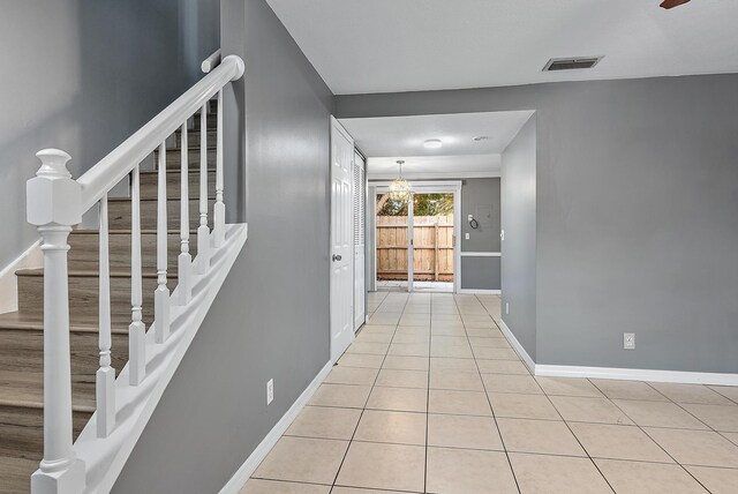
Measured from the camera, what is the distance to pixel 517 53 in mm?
2775

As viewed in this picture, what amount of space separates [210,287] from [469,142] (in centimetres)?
375

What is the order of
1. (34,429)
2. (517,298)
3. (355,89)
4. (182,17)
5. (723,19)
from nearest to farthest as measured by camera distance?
1. (34,429)
2. (723,19)
3. (182,17)
4. (355,89)
5. (517,298)

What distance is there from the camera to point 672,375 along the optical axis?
3.22 m

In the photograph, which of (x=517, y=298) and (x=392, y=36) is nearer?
(x=392, y=36)

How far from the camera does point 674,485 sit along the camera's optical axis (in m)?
1.88

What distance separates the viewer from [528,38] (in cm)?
256

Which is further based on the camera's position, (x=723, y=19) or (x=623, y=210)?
(x=623, y=210)

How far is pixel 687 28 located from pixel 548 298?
2.02m

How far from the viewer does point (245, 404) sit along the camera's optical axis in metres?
1.93

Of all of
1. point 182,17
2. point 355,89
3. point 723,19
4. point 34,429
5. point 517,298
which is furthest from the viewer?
point 517,298

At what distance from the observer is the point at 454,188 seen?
8008 millimetres

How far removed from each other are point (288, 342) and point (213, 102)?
1609 millimetres

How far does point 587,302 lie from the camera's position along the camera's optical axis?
10.8 ft

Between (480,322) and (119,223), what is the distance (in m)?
4.36

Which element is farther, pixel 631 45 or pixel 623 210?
pixel 623 210

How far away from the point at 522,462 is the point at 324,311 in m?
1.78

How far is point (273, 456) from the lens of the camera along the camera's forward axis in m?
2.12

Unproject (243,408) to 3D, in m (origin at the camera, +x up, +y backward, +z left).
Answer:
(-0.77, -1.91, 0.60)

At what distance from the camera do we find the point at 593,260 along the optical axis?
3.29 metres

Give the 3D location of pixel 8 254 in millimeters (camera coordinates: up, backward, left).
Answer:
(-33, -1788, 1602)

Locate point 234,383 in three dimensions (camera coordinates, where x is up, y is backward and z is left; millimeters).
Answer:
(-618, -1818, 607)

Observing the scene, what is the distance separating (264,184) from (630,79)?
9.95ft
